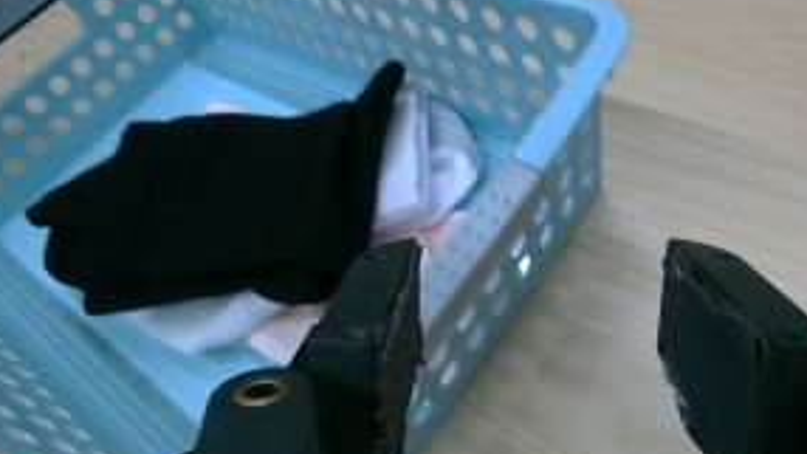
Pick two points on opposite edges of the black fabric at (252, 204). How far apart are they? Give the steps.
Actual size ≈ 13.6 cm
Edge pixels: (47, 253), (377, 176)
Size in the image = √((377 − 47)² + (253 − 176)²) = 339 px
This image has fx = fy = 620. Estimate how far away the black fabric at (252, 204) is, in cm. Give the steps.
Depth = focal length × actual size ÷ size in the image = 620 × 13.6 ÷ 339 = 24.9 cm
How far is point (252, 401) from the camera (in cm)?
6.7
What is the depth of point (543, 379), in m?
0.217
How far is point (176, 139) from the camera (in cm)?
26.0
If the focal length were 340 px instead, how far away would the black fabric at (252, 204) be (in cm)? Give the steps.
Depth = focal length × actual size ÷ size in the image = 340 × 13.6 ÷ 339 = 13.6 cm
